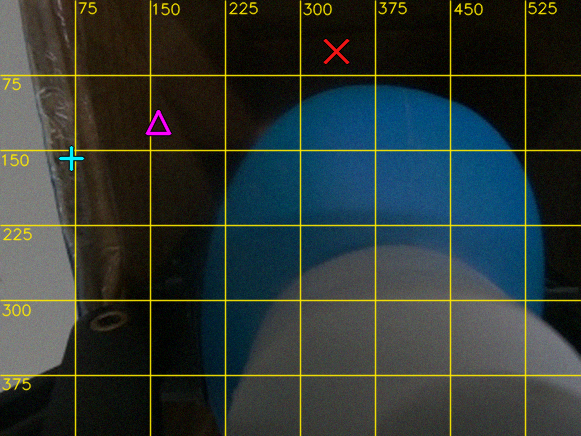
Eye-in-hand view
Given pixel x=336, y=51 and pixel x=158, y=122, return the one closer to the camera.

pixel x=158, y=122

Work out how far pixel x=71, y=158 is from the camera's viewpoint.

about 6.6 centimetres

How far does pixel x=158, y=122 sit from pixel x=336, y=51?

about 15.2 centimetres

